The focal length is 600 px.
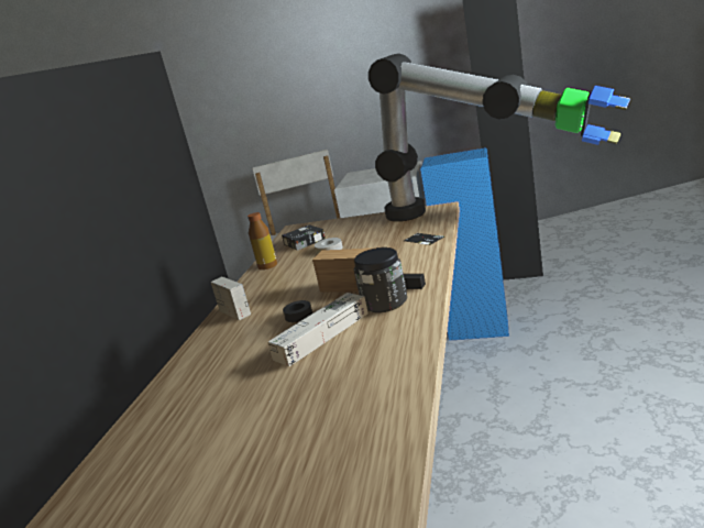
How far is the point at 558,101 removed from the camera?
4.301 ft

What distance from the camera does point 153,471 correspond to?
0.80m

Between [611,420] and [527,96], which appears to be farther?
[611,420]

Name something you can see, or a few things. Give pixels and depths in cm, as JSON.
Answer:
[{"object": "box", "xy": [303, 237], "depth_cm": 153.6}, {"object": "bottle", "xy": [261, 242], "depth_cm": 142.7}]

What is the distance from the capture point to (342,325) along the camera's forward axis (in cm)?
107.1

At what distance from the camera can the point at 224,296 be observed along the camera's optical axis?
3.985ft

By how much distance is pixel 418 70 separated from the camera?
4.675ft

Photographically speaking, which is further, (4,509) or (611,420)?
(611,420)

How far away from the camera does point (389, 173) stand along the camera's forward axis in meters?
1.54

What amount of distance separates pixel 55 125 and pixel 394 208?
82.1 cm

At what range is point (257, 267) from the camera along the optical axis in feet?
4.81

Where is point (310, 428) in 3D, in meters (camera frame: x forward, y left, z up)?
(0.825, 0.057, -0.226)

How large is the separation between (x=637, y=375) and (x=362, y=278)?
1659 mm

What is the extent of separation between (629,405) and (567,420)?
229 millimetres

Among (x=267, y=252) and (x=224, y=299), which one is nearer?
(x=224, y=299)

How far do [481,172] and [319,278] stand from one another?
56.26 inches

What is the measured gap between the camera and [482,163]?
8.084 feet

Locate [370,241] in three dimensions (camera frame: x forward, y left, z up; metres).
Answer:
(1.488, -0.044, 0.056)
